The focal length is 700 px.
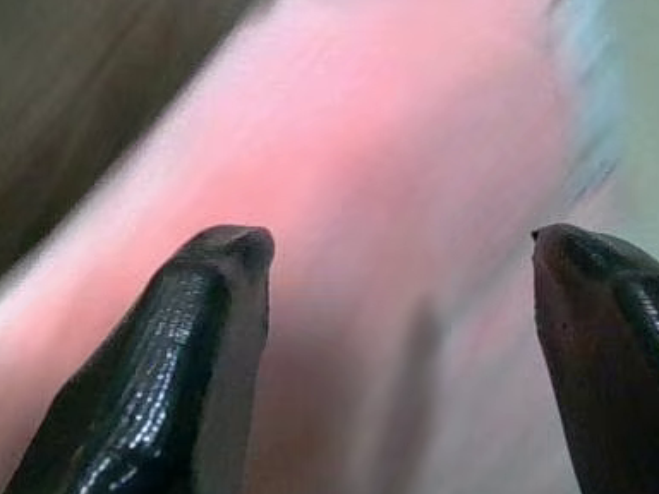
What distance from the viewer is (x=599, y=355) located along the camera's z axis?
0.267ft

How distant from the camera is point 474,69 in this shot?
18.9cm

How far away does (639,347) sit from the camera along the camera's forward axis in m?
0.071

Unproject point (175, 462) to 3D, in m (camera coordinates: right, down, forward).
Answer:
(-0.013, 0.018, 0.063)

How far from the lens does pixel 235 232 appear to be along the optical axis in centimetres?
10.2

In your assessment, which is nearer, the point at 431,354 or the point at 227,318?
the point at 227,318

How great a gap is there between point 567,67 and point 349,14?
72 millimetres

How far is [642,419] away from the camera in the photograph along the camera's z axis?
0.071m

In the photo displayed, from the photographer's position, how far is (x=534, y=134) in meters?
0.199

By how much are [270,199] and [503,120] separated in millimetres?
76

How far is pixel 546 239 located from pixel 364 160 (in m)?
0.066

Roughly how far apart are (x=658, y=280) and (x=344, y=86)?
0.110 meters

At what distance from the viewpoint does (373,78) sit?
17.6 centimetres

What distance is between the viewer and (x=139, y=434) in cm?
6.3

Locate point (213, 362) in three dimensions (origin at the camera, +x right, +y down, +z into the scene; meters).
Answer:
(-0.011, 0.011, 0.070)

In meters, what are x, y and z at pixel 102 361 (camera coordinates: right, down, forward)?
(-0.022, 0.011, 0.070)

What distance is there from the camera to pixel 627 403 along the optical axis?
0.243 feet

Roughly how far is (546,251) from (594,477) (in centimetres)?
3.4
